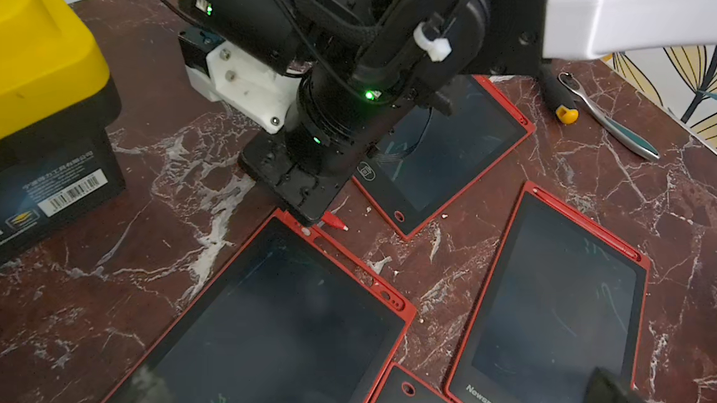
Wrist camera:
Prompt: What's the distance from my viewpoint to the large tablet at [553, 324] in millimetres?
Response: 370

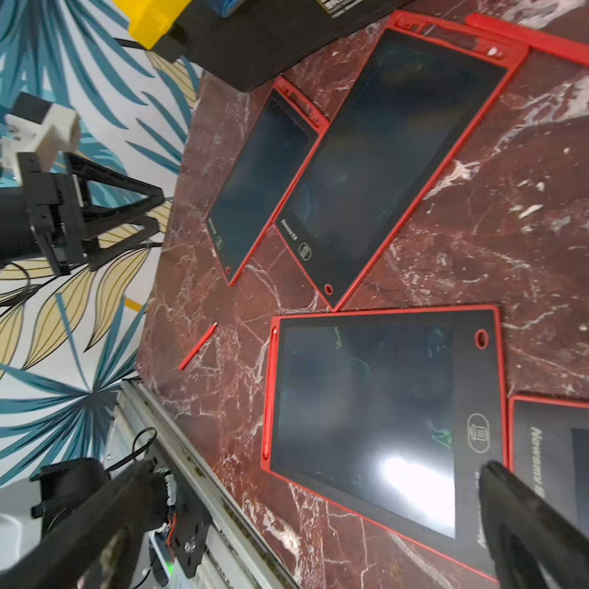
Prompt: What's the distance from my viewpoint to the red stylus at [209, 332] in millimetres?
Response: 454

